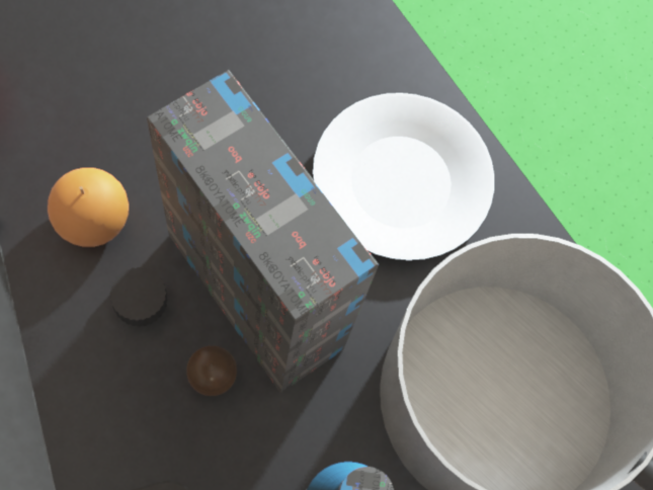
Weighing the box located at x=258, y=230 against the plate located at x=405, y=175 for camera distance, the nearer is the box.
The camera sees the pot located at x=529, y=376 at a depth of 804 millimeters.
From the pot located at x=529, y=376 to the plate located at x=405, y=175 it is 204 millimeters.
